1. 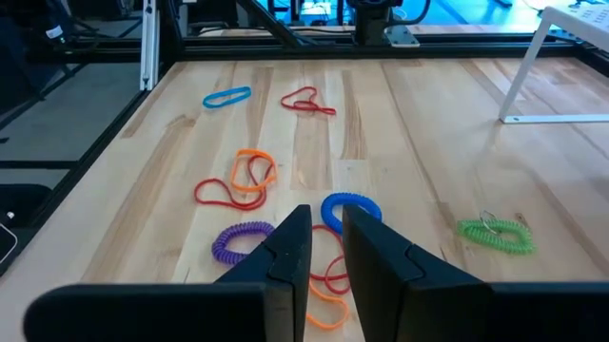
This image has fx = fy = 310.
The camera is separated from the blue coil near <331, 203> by 29.5 cm.
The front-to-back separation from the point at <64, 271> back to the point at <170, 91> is 23.0 cm.
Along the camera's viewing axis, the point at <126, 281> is 24.3 cm out.
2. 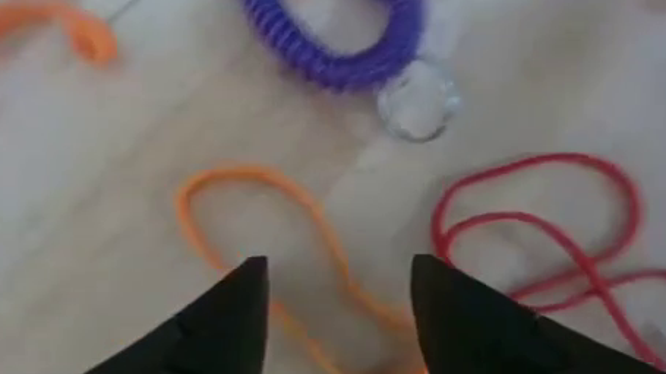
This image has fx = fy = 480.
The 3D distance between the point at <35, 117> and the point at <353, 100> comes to 8.6 cm.
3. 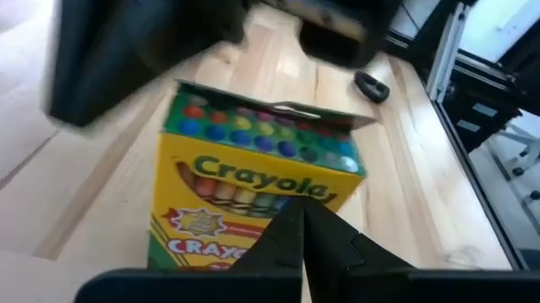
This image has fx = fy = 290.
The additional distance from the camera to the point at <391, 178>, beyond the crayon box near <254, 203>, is 15.6 cm.
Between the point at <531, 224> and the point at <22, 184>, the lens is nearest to the point at <22, 184>.
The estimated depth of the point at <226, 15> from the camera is 11.8 cm.
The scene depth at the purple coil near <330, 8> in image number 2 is 14.1 cm.
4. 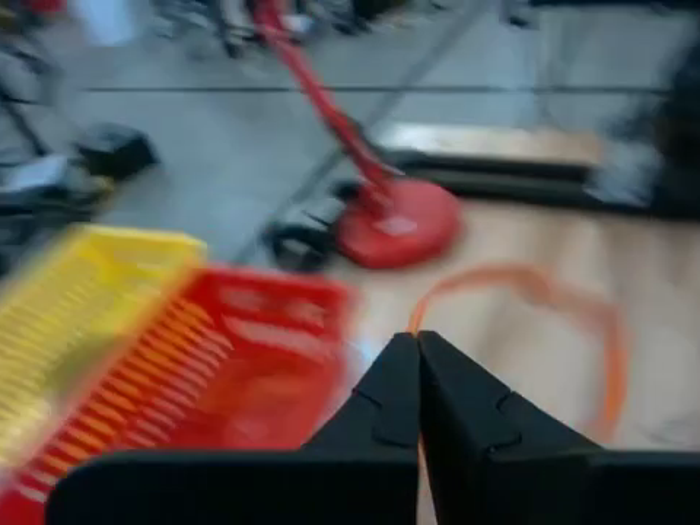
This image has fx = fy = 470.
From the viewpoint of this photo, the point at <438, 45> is 347.3 cm away.
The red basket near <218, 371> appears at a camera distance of 28.4 cm.
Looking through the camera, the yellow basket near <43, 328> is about 31.7 cm away.
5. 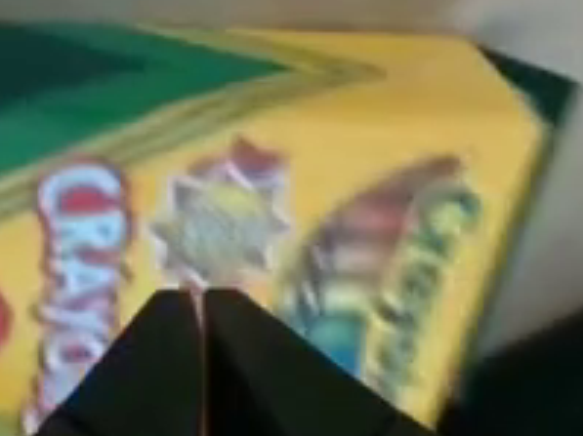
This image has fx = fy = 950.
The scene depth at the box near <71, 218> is 13.5 cm.
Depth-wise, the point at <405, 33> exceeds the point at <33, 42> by 3.1 cm.
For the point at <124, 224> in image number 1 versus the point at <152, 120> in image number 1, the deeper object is the point at <152, 120> in image number 1.
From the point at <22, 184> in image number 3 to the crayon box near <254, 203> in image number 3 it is 13.8 cm.
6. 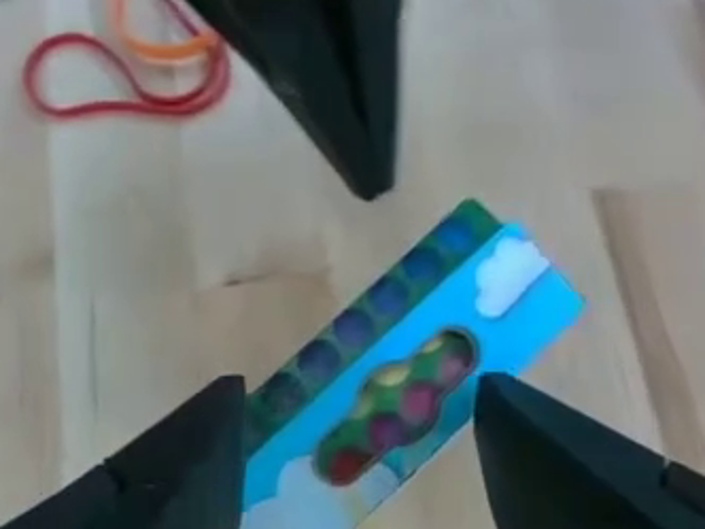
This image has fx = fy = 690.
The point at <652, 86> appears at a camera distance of 24.3 cm.
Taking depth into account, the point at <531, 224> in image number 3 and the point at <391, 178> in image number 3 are 233.0 cm apart.
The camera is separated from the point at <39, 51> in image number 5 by 13.1 cm.
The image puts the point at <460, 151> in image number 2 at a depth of 13.5 cm.
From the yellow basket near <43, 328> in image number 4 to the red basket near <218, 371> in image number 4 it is 12.9 cm.
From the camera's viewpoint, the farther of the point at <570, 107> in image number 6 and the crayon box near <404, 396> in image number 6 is the point at <570, 107> in image number 6.
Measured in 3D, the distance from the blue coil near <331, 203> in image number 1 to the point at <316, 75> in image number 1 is 28.7 cm.
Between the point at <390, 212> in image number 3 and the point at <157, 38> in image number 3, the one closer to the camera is the point at <157, 38> in image number 3.
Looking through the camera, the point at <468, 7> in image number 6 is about 25.5 cm away.
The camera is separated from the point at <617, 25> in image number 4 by 301.9 cm.
